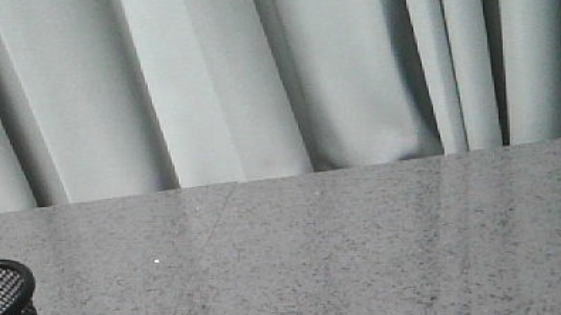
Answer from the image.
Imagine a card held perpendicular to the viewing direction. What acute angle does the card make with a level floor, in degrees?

69°

